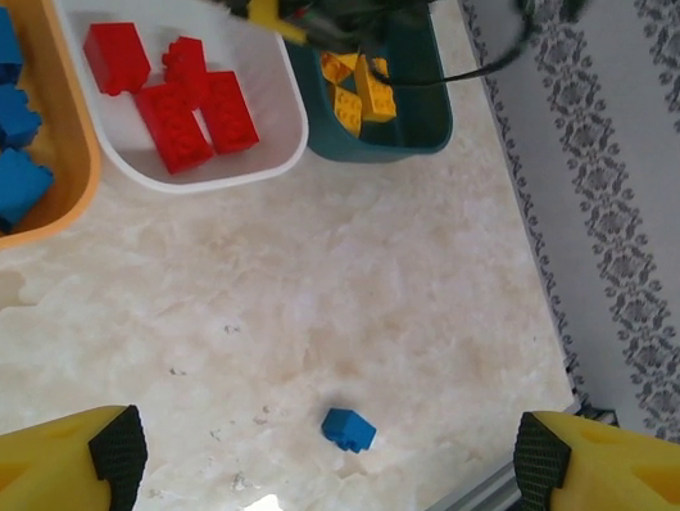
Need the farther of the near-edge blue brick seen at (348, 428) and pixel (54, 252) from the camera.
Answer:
near-edge blue brick seen at (348, 428)
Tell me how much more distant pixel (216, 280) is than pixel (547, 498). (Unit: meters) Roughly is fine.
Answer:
0.32
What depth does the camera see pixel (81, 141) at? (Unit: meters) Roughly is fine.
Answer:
0.30
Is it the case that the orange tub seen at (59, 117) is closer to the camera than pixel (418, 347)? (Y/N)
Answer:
Y.
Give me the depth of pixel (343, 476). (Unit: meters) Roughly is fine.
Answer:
0.43
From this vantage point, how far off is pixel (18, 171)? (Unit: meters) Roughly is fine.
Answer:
0.30
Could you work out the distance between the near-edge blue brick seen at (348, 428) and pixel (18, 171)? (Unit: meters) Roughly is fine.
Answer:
0.30
